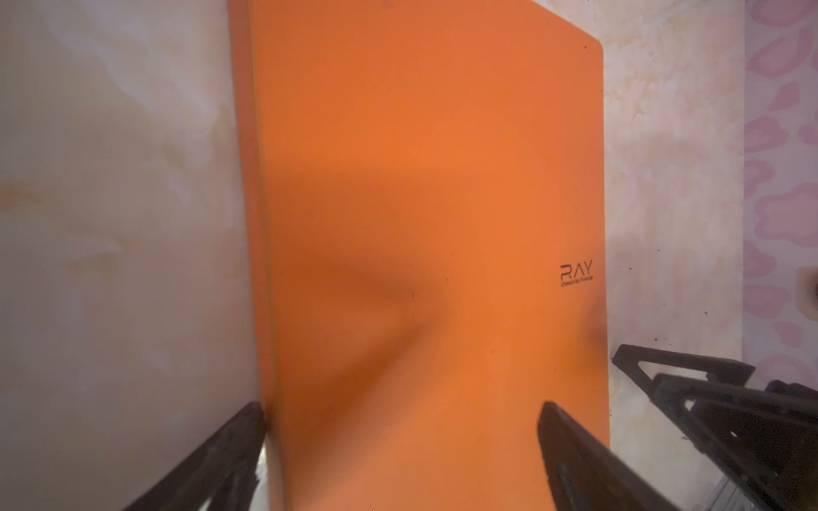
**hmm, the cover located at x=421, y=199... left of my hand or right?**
Right.

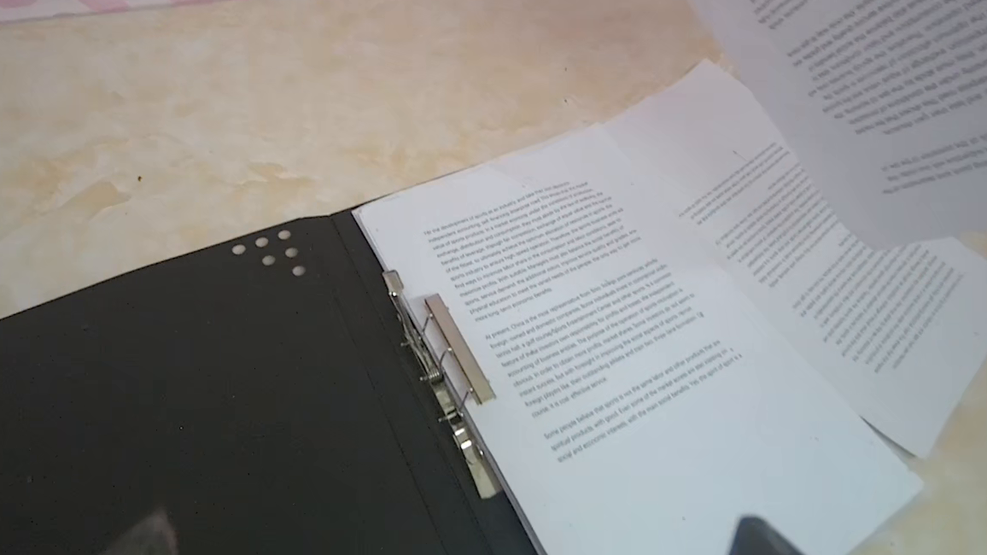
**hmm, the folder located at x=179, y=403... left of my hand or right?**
Left.

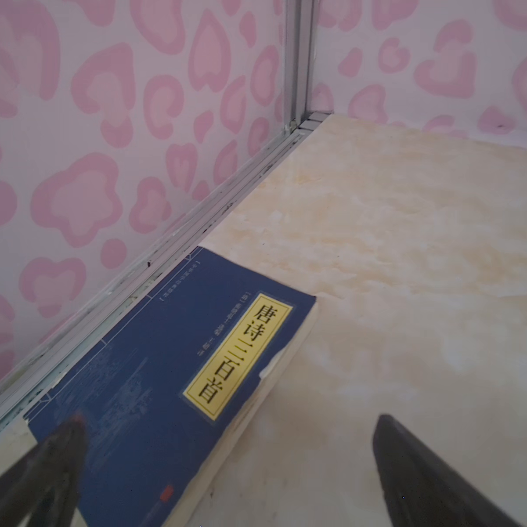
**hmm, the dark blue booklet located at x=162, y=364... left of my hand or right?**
Left.

